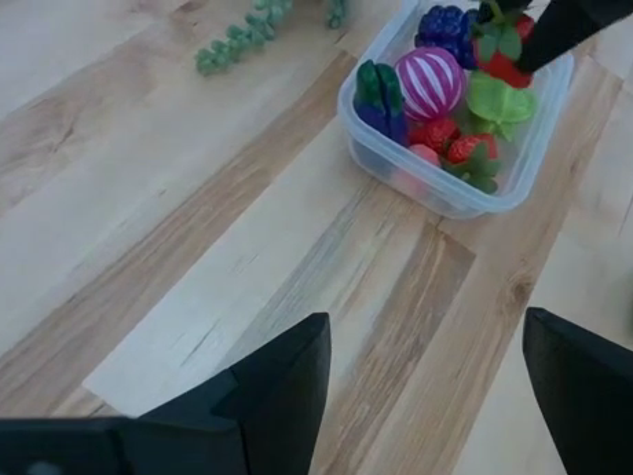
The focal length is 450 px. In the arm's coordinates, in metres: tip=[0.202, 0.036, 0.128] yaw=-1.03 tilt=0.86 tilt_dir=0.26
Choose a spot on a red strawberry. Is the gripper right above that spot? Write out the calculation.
Red strawberry: at (500, 68)
Spot straight below the gripper: (320, 406)
Gap right in the picture ~ 0.057 m
Gap up in the picture ~ 0.144 m
Picture right, in the arm's axes = (cos(yaw), sin(yaw)) = (cos(-1.03), sin(-1.03)) = (0.515, -0.857)
Picture up, in the arm's axes = (-sin(yaw), cos(yaw)) = (0.857, 0.515)
Move = gap right * picture right + gap up * picture up = 0.057 * (0.515, -0.857) + 0.144 * (0.857, 0.515) = (0.153, 0.025) m
Goal = tip + move = (0.202, 0.036) + (0.153, 0.025) = (0.355, 0.061) m
Distance to move = sqrt(0.153**2 + 0.025**2) = 0.155 m
Lined up (within 0.02 m)? 0.155 >= 0.02, so no
